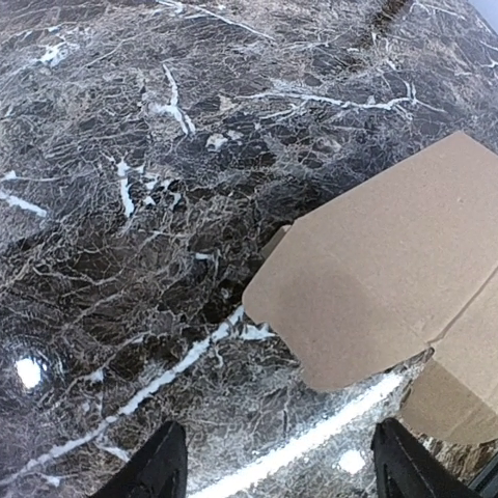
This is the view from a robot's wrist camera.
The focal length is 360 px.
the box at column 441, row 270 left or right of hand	right
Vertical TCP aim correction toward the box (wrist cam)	up
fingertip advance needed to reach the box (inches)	3
